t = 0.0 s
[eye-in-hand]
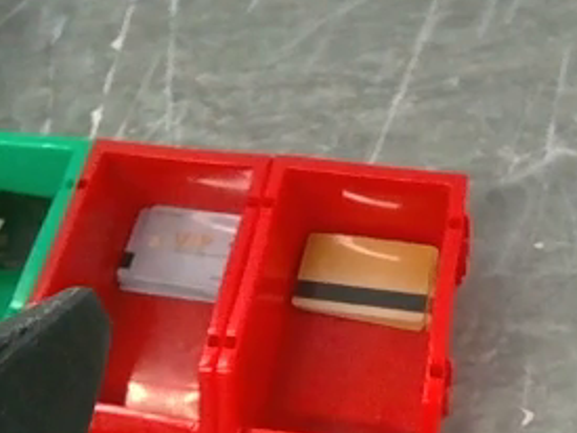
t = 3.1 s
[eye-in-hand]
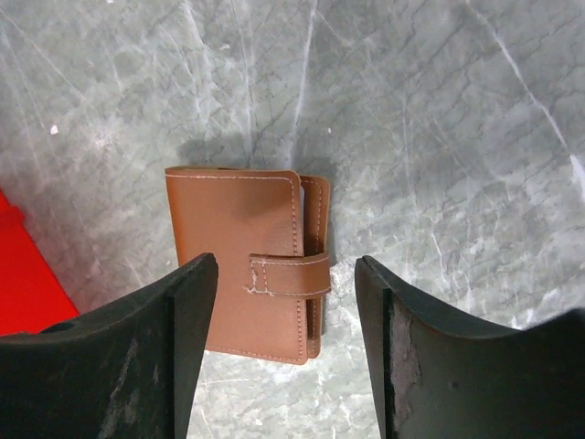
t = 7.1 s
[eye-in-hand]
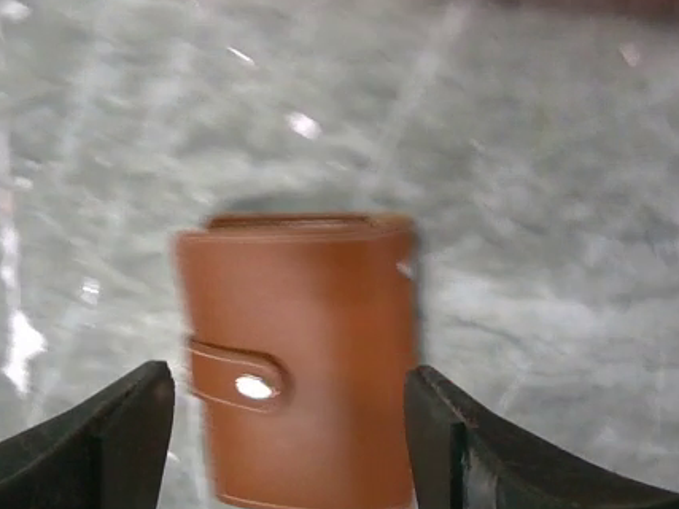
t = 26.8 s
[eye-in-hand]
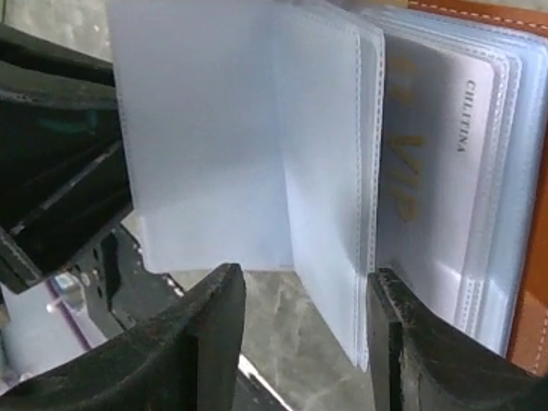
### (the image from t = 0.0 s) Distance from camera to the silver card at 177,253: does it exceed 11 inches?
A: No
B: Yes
B

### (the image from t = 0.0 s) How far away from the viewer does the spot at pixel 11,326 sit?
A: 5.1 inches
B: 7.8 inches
A

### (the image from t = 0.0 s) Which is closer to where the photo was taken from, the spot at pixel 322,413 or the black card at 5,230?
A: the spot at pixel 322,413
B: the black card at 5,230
A

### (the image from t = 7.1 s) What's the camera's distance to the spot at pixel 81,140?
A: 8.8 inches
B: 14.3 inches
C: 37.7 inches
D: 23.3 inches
A

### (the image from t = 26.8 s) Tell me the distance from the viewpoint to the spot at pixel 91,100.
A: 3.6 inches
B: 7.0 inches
B

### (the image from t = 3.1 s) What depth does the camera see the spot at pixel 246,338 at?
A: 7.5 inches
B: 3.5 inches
A

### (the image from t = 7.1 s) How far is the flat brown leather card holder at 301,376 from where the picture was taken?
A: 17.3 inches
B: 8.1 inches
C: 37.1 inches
B

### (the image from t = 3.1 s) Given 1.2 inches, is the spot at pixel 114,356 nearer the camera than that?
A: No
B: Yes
A

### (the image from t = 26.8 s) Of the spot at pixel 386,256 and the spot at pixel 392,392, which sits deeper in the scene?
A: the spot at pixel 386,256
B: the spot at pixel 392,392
A

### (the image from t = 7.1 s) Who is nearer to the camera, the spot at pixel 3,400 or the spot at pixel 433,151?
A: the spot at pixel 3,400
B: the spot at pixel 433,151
B

